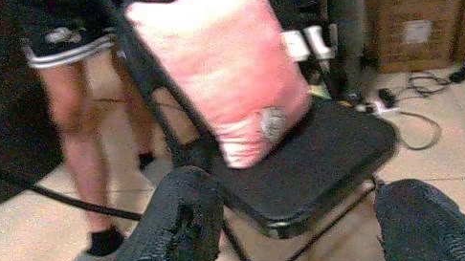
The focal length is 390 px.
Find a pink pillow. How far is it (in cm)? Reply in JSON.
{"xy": [215, 38], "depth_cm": 68.9}
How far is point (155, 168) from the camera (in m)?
1.461
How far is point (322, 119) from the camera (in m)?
0.848
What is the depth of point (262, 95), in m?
0.727
